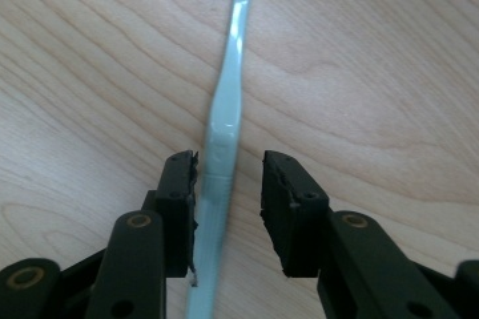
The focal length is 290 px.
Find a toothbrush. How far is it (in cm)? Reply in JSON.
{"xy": [221, 165], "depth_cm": 11.4}
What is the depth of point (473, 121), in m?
0.116
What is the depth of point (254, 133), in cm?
11.7
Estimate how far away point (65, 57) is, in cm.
11.1
